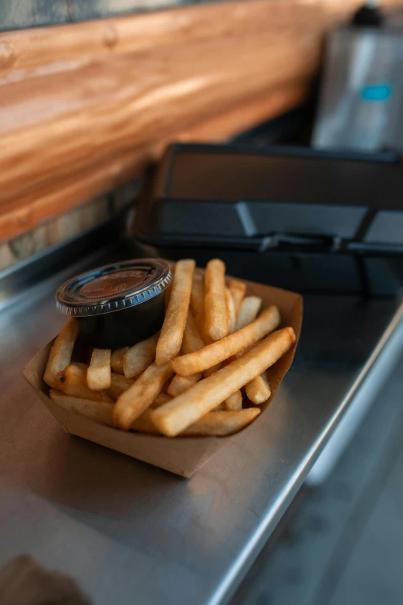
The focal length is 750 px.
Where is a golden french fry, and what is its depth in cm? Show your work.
Pixel: (221, 383)
Edge pixels: (158, 428), (294, 332)
Size in the image = sqrt((294 - 158)^2 + (428 - 332)^2) = 166 px
True size ≈ 8.7 cm
Distance from the camera = focal length * true size / size in the image = 750 * 8.7 / 166 = 39.3 cm
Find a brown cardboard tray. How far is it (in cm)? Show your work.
Pixel: (163, 446)
Edge pixels: (68, 432), (295, 348)
Size in the image = sqrt((295 - 68)^2 + (432 - 348)^2) = 242 px
True size ≈ 13.1 cm
Distance from the camera = focal length * true size / size in the image = 750 * 13.1 / 242 = 40.6 cm
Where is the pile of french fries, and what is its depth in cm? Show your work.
Pixel: (178, 363)
Edge pixels: (53, 400), (292, 328)
Size in the image = sqrt((292 - 53)^2 + (400 - 328)^2) = 250 px
True size ≈ 13.7 cm
Distance from the camera = focal length * true size / size in the image = 750 * 13.7 / 250 = 41.1 cm
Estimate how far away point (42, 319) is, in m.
0.565
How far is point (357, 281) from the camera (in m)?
0.592
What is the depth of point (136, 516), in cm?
40.6
